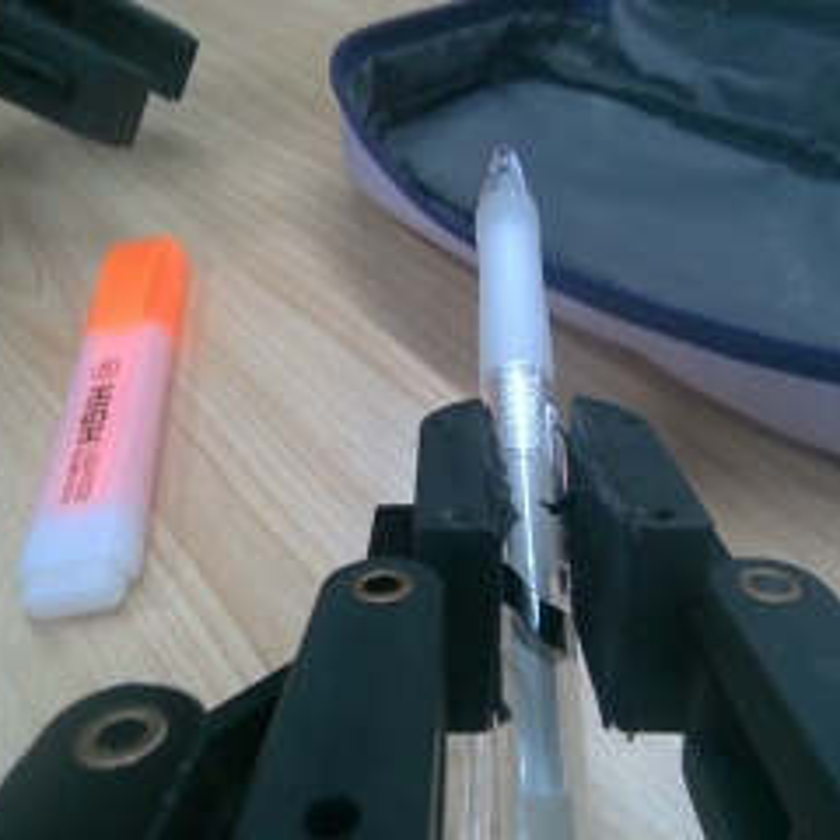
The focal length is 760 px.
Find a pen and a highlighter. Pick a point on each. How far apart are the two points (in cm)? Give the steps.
Pen: at (509, 236), depth ~ 11.7 cm
Highlighter: at (85, 533), depth ~ 16.4 cm
Difference across the image ~ 10.3 cm
Depth difference = 16.4 - 11.7 = 4.7 cm
Total distance = sqrt(difference across the image**2 + depth difference**2) = sqrt(10.3**2 + 4.7**2) = 11.3 cm
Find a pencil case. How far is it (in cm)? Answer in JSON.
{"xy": [782, 148], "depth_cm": 23.5}
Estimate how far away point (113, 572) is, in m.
0.162
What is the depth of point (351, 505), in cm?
17.9
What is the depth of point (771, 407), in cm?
16.1
